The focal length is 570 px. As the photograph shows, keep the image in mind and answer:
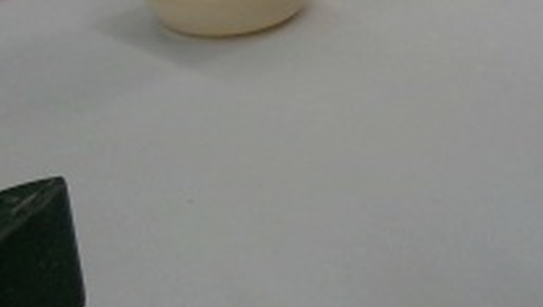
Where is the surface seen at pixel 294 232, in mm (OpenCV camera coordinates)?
(9, 28, 199)

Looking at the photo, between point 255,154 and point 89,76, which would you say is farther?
point 89,76

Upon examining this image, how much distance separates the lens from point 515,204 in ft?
0.65

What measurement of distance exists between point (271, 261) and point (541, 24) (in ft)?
0.75

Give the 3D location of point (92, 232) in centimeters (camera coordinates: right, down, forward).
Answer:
(-6.5, 2.9, 21.1)

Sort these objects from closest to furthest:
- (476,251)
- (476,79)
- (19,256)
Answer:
1. (19,256)
2. (476,251)
3. (476,79)

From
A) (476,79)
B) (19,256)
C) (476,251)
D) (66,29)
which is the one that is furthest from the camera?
(66,29)

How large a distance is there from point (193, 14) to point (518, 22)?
18.7cm

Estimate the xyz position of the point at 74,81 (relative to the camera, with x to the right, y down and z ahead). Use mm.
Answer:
(-104, -37, 313)

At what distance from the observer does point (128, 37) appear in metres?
0.36

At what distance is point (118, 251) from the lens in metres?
0.20

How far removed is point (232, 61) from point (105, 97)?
0.07 metres

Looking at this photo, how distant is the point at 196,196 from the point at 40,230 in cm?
14.1

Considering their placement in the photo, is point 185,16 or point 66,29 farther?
point 66,29

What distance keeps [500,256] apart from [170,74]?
0.20m

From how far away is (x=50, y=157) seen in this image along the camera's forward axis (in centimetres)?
25.5

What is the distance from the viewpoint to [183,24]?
34.1 centimetres

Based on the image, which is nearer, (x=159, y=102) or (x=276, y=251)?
(x=276, y=251)

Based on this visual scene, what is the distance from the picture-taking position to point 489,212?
195 mm

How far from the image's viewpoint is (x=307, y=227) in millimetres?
200

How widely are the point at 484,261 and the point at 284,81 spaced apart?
148mm

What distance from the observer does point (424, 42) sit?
1.030ft

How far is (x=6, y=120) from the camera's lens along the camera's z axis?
0.941ft
